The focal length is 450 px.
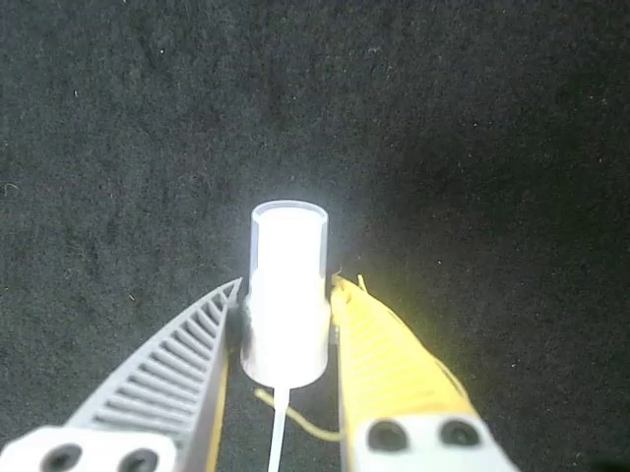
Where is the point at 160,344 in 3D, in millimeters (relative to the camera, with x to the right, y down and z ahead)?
(-32, 25, 100)

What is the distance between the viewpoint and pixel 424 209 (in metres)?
0.194

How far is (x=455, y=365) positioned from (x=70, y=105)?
21.1 centimetres

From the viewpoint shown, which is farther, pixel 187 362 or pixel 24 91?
pixel 24 91

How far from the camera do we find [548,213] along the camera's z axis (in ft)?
0.616

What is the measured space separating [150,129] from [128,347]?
0.351ft

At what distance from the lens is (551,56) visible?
0.179 meters

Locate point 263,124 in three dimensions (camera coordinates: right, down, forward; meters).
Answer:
(-0.018, -0.047, 0.197)

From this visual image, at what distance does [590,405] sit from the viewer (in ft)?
0.650

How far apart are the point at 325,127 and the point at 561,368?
14.8 cm

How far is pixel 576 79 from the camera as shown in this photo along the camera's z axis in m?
0.179

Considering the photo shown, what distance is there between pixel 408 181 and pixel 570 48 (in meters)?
0.081

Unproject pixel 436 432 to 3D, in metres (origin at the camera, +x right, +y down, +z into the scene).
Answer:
(0.023, 0.034, 0.077)

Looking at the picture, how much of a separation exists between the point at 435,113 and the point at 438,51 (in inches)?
0.96

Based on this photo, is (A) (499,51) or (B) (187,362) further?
(A) (499,51)

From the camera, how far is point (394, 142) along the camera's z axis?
191mm

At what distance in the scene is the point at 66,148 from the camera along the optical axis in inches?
8.27

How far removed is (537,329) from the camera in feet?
0.644

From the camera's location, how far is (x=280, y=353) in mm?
118

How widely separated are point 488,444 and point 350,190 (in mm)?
134

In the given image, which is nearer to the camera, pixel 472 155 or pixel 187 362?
pixel 187 362
